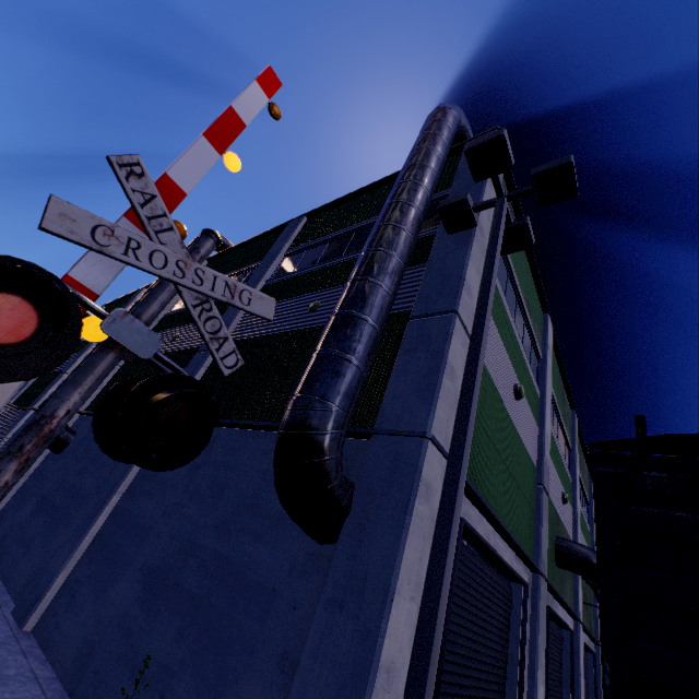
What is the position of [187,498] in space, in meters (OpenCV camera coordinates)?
(-3.42, 3.15, 7.38)

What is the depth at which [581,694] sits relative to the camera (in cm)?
1327

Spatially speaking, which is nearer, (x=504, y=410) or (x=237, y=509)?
(x=237, y=509)

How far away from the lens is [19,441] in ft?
7.23

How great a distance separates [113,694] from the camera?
209 inches

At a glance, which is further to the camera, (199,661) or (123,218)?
(199,661)

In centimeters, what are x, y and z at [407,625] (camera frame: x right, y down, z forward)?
(69, 327, 414)

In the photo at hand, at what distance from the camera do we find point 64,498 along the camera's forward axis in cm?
1050

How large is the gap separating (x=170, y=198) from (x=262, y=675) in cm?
557

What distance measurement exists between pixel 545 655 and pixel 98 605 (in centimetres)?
1166

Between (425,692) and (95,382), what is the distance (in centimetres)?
353

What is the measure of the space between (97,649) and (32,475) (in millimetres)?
10563

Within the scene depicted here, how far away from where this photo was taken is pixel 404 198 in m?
7.58

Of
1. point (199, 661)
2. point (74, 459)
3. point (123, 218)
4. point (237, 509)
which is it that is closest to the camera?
point (123, 218)

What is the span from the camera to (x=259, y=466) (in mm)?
6805

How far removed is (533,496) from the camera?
1075cm

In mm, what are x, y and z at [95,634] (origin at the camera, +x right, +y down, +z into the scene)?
(-4581, 5132, 6305)

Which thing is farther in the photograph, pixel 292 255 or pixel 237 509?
pixel 292 255

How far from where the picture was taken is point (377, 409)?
6.13 meters

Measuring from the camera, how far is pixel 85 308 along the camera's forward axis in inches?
98.1

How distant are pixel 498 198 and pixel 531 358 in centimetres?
795

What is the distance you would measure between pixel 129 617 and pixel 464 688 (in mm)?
6073

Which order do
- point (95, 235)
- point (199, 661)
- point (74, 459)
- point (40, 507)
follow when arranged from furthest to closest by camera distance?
point (74, 459)
point (40, 507)
point (199, 661)
point (95, 235)
